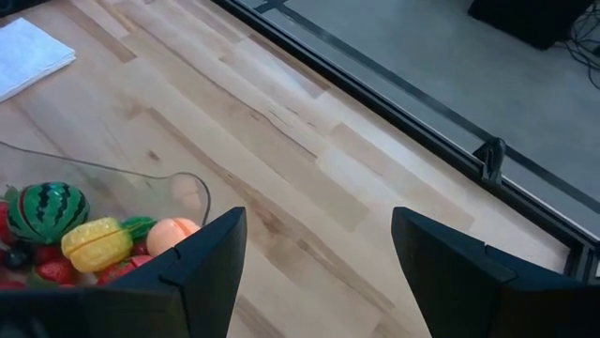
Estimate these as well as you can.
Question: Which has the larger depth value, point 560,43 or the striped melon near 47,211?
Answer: point 560,43

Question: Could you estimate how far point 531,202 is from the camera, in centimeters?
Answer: 40.5

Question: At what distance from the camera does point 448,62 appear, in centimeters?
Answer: 197.7

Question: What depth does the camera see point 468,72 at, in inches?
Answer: 76.8

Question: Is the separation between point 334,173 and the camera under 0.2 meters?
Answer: no

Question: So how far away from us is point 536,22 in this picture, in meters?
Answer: 2.046

